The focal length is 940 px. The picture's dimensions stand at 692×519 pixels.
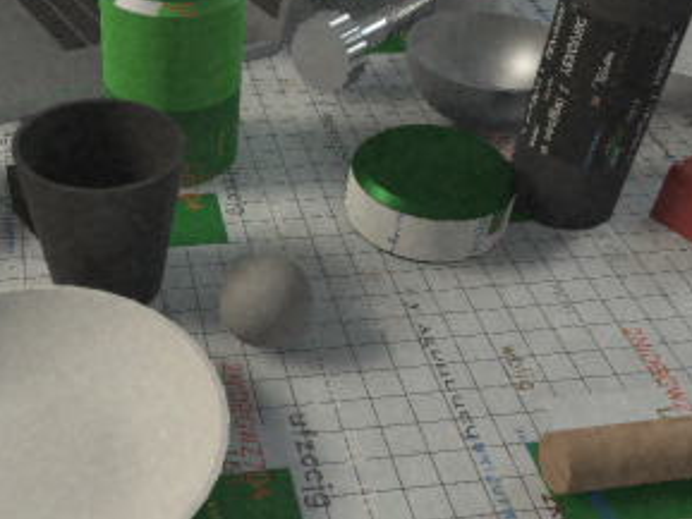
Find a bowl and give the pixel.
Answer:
[20, 443]

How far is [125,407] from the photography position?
380 millimetres

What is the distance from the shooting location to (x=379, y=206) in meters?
0.475

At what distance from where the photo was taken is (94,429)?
0.371 m

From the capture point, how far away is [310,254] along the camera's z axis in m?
0.484

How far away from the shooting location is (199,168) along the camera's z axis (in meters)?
0.507

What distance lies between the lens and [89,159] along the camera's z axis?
1.440 feet

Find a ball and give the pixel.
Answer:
(266,300)

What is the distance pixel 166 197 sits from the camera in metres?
0.398

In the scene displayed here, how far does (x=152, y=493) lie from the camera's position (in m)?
0.345
